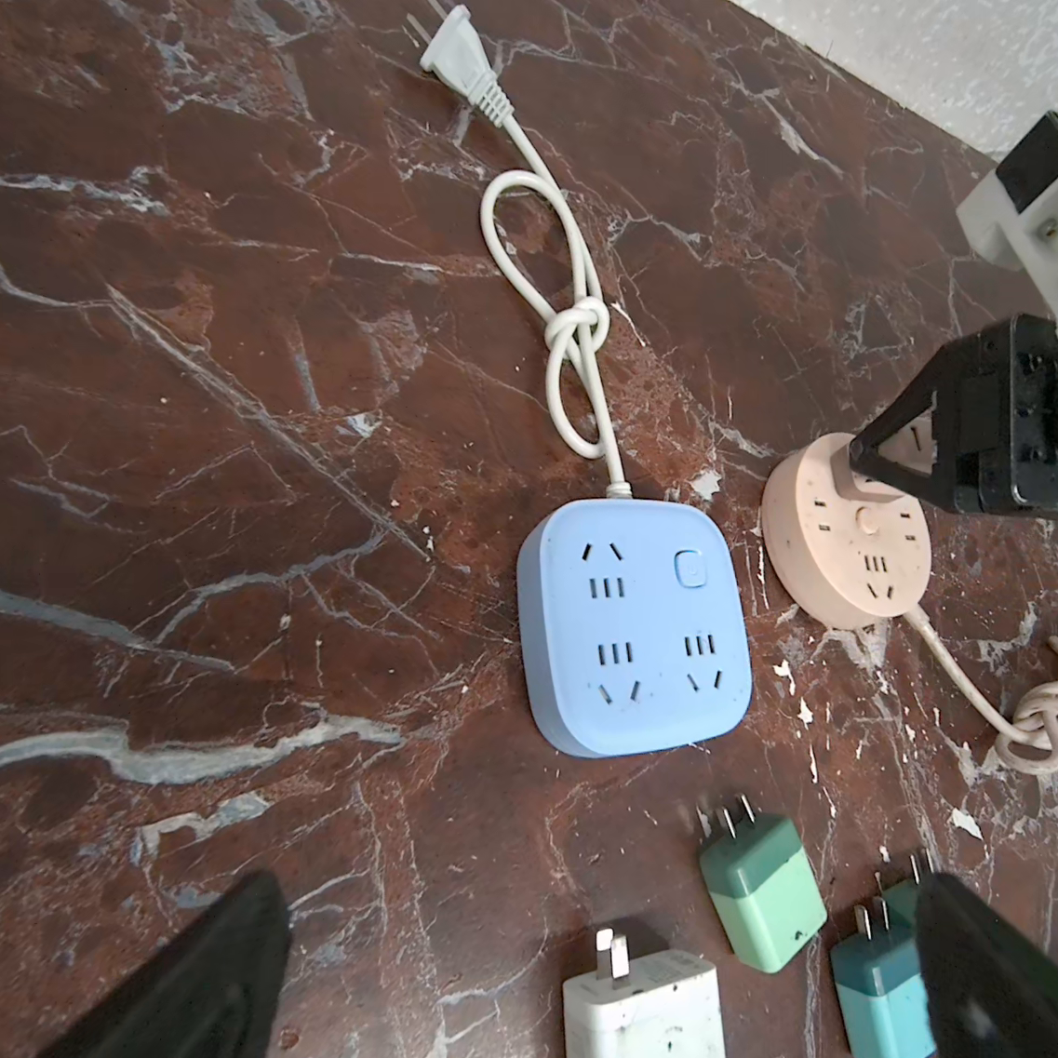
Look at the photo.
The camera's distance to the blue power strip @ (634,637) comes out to 25 cm.
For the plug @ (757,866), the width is 4 cm.
